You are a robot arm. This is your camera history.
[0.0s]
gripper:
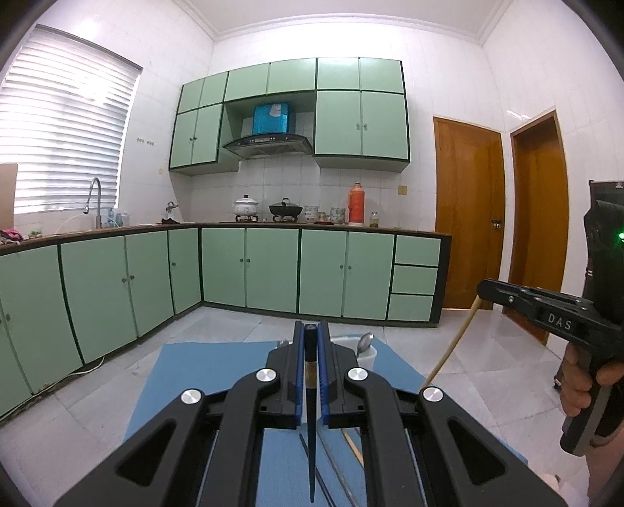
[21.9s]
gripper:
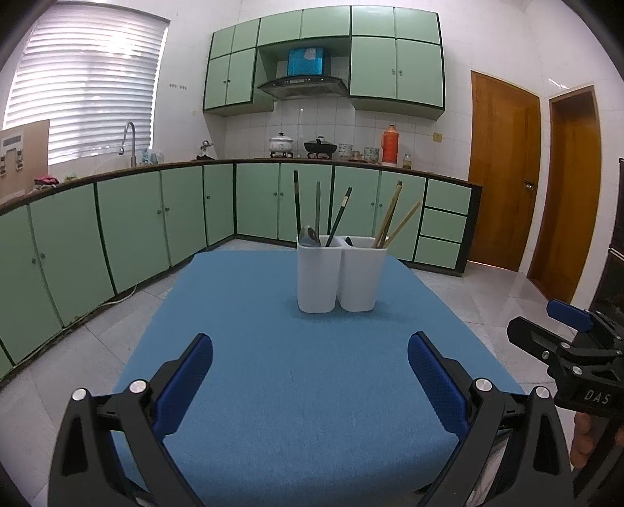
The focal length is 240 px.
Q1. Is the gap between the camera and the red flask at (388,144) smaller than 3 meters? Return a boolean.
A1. true

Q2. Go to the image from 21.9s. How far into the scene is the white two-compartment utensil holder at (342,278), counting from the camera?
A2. 0.41 meters

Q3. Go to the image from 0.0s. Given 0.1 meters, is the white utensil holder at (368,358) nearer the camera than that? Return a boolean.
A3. false

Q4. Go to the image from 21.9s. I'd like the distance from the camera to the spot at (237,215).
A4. 2.26 meters

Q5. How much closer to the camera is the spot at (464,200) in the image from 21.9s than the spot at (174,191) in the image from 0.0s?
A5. 0.70 meters

